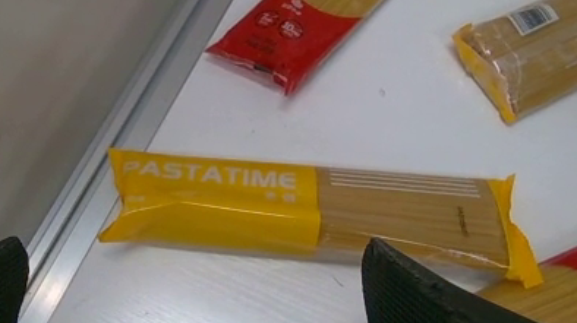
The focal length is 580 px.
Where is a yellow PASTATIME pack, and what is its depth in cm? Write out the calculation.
Pixel: (182, 200)
Endpoints: (121, 196), (318, 213)
Size in pixels = sqrt((318 - 121)^2 + (213 - 196)^2) = 198 px
Real size ≈ 14.0 cm
Depth = focal length * real size / size in pixels = 580 * 14.0 / 198 = 41.0 cm
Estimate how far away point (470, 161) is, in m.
0.467
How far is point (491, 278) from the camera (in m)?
0.420
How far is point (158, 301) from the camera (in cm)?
42.4
